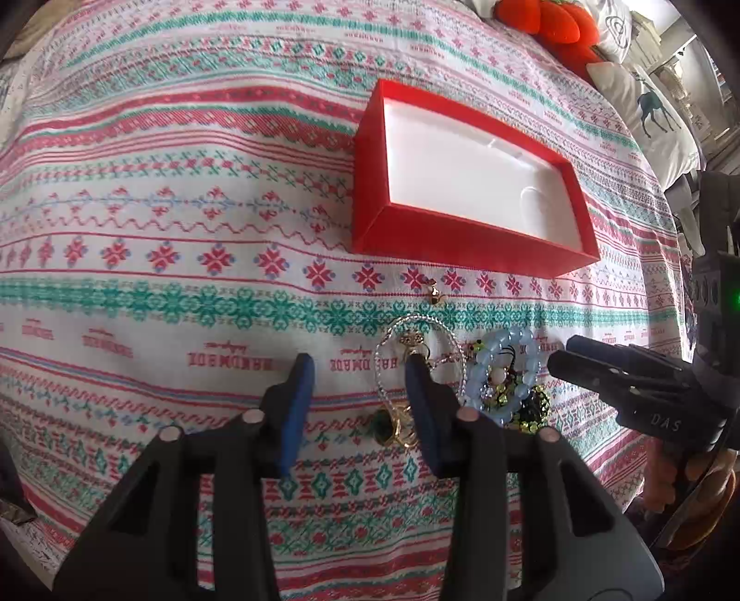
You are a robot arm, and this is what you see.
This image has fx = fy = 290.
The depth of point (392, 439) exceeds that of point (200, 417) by 0.029 m.
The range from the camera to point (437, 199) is 0.146 m.
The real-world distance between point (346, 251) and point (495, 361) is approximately 0.123 m.
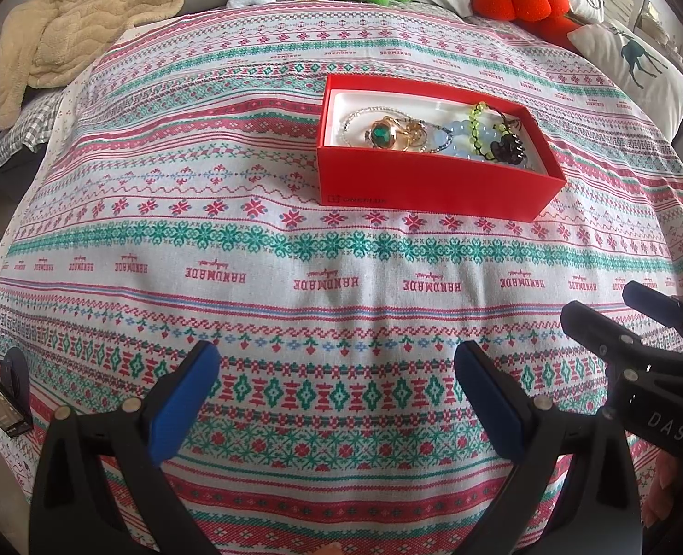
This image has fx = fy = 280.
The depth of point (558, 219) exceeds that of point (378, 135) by 0.033 m.
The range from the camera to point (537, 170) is 0.171 m.
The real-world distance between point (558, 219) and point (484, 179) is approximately 0.111 m.
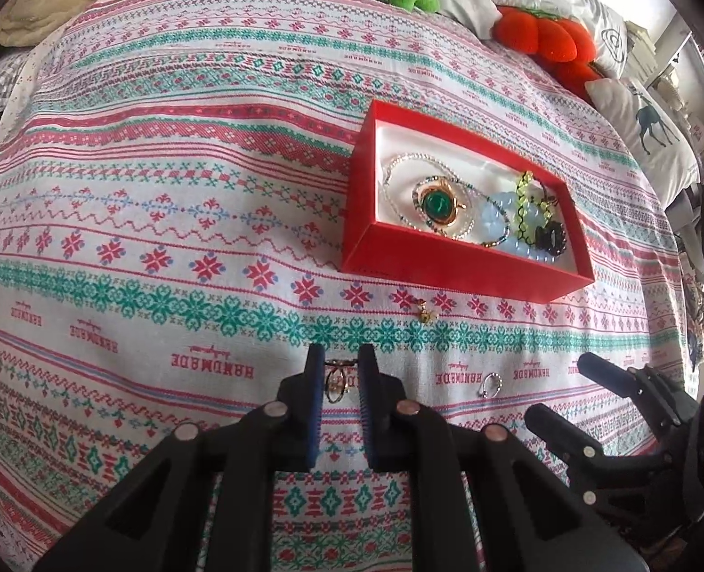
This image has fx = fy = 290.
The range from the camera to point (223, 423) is 0.117 m.
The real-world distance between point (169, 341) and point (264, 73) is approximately 0.215 m.
